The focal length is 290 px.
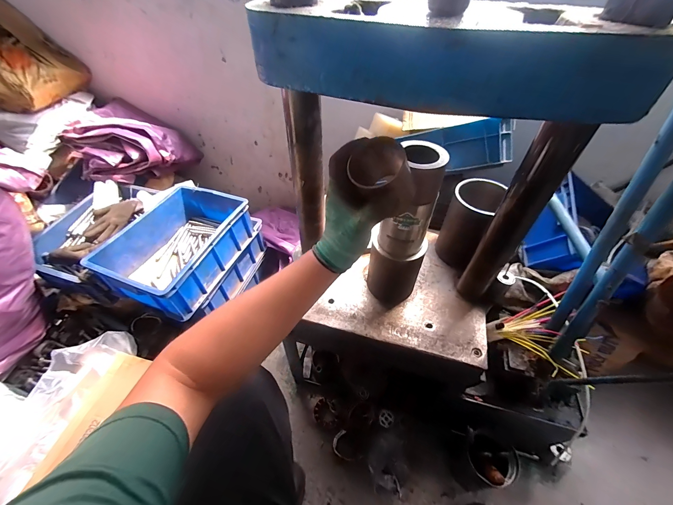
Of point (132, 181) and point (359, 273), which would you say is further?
point (132, 181)

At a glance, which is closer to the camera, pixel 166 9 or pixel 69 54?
pixel 166 9

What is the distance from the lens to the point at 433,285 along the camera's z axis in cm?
69.9

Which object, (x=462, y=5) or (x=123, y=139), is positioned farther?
(x=123, y=139)

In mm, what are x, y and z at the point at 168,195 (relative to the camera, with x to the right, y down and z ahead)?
(-568, -192, 976)

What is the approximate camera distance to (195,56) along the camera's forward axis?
1075 millimetres

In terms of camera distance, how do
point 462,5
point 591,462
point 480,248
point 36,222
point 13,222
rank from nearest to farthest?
1. point 462,5
2. point 480,248
3. point 13,222
4. point 591,462
5. point 36,222

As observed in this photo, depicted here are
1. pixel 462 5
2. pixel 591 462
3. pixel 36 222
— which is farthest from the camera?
pixel 36 222

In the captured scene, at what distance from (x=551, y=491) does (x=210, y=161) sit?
1.691 m

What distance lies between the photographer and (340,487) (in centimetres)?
77.4

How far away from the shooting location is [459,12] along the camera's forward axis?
339 millimetres

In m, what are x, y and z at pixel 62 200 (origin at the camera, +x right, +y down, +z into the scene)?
(-1.115, -0.209, 1.170)

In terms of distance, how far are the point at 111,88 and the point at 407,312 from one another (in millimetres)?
1502

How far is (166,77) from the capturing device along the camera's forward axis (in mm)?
1158

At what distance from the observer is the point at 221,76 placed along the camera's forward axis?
108.0 centimetres

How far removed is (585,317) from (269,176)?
1.230 m

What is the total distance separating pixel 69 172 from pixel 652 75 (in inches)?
65.15

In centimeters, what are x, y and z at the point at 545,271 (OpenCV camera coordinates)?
(57.7, 5.3, 78.9)

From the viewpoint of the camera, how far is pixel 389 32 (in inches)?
12.65

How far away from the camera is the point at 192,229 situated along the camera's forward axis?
1022 millimetres

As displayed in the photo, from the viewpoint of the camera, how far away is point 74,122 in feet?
3.429

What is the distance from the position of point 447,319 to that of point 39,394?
0.919 metres

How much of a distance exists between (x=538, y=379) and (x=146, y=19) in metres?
1.631
